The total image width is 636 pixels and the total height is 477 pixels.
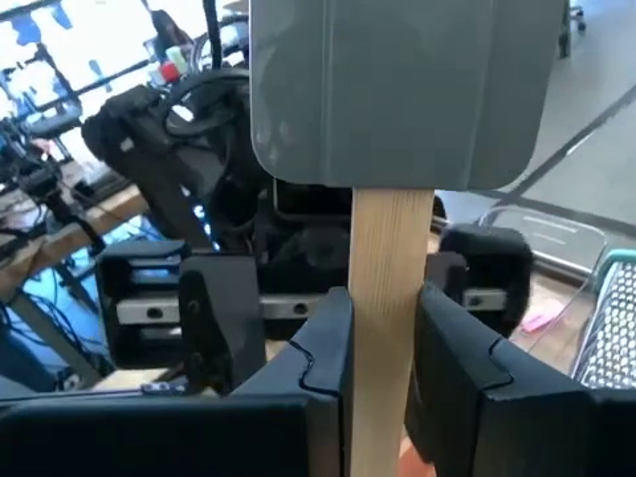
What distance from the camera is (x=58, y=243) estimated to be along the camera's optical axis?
1458 millimetres

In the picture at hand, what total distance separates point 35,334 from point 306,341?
186.1 centimetres

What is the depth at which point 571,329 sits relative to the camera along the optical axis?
52.4cm

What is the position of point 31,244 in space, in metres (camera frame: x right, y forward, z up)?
(-0.949, 1.491, -0.020)

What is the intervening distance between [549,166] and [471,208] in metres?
0.509

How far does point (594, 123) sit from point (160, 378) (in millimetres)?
2646

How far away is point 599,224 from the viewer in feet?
5.836

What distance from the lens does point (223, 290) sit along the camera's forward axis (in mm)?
160

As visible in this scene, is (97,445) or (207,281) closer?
(97,445)

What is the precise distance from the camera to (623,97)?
97.51 inches

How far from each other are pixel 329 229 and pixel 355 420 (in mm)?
103

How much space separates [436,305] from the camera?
0.090 meters

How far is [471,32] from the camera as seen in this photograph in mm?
76

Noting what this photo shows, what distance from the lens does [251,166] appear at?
9.60 inches

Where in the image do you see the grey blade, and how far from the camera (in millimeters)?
[398, 92], 81 millimeters

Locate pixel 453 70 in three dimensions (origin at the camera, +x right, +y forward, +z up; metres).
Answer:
(0.025, 0.079, 0.031)

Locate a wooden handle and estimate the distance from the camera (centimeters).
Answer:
(388, 265), 9.5 centimeters

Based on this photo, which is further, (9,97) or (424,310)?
(9,97)

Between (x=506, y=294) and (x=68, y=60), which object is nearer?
(x=506, y=294)
